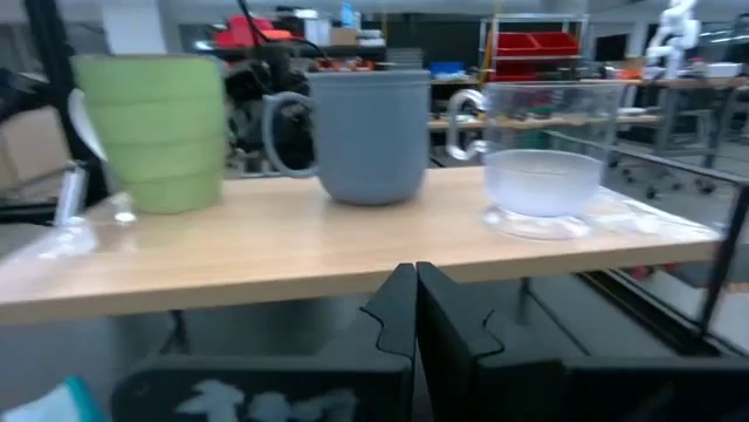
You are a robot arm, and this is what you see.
The gripper is over the green mug at (146, 113) and must go to the grey-blue mug at (368, 106). Which way across the image should it move, right or left?
right

In Hebrew reading order, which of the grey-blue mug at (368, 106) or the green mug at (146, 113) would be read first?
the grey-blue mug

